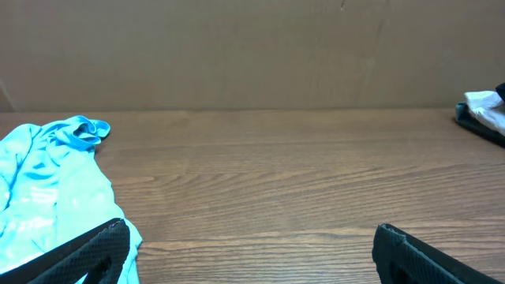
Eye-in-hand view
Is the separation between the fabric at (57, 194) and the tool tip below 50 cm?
yes
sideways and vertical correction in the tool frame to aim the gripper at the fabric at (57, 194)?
26.0 cm left, 13.7 cm down
